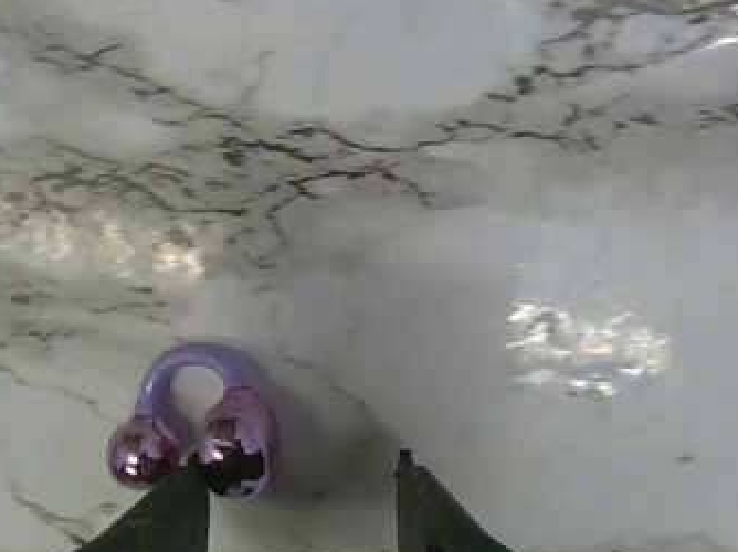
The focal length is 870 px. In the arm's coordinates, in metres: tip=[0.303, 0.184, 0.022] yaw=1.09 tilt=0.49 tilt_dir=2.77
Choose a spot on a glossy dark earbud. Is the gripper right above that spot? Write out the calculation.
Glossy dark earbud: at (233, 458)
Where the gripper would land: (304, 464)
Error right in the picture: about -0.010 m
Error up in the picture: about 0.008 m
Picture right, in the arm's axes = (cos(yaw), sin(yaw)) = (cos(1.09), sin(1.09)) = (0.462, 0.887)
Picture up, in the arm's axes = (-sin(yaw), cos(yaw)) = (-0.887, 0.462)
Move = error right * picture right + error up * picture up = -0.010 * (0.462, 0.887) + 0.008 * (-0.887, 0.462) = (-0.012, -0.005) m
New position = tip + move = (0.303, 0.184) + (-0.012, -0.005) = (0.291, 0.179) m
Length of the move = sqrt((-0.012)^2 + (-0.005)^2) = 0.013 m
Lined up (within 0.02 m)? 0.013 < 0.02, so yes
